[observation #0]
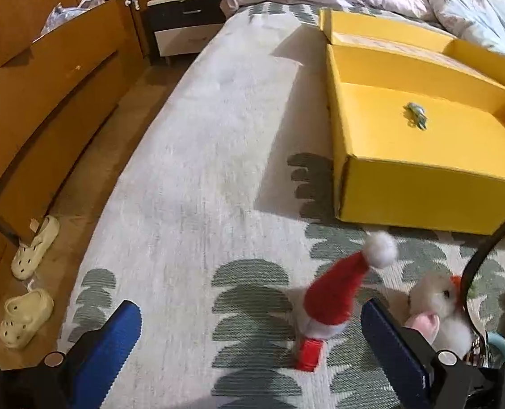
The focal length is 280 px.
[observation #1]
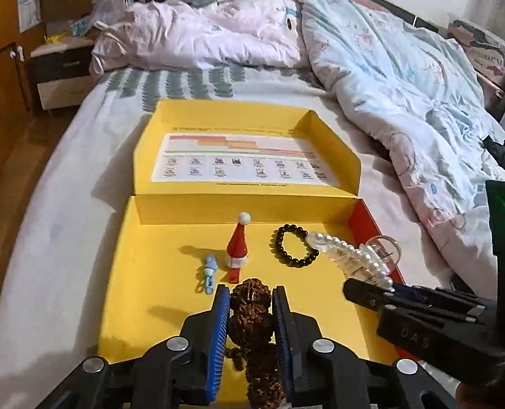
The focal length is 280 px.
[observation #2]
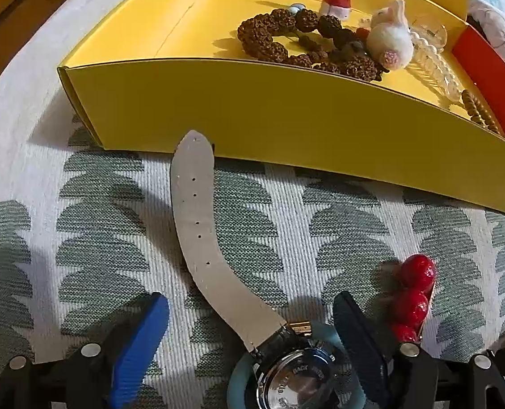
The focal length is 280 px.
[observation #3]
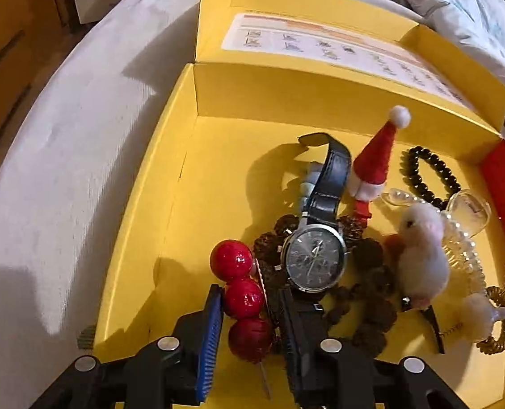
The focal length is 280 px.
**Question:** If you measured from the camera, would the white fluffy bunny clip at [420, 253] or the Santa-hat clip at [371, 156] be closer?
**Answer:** the white fluffy bunny clip

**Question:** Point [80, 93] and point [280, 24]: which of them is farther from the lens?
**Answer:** point [280, 24]

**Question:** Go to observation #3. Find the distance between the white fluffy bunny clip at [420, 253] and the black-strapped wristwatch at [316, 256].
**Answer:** 0.060 m

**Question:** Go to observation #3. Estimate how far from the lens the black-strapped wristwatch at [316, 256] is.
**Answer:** 0.144 m

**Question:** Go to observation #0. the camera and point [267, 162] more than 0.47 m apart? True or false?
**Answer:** false

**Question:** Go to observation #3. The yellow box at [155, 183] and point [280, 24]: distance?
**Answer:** 0.267 m

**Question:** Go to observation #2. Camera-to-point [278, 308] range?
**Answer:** 0.117 m

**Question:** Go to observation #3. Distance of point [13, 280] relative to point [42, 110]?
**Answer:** 0.193 m

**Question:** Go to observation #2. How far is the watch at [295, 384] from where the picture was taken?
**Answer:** 0.096 m

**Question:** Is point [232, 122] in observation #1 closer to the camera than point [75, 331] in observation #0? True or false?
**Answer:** false

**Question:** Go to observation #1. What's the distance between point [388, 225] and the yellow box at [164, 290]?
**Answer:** 0.369 m

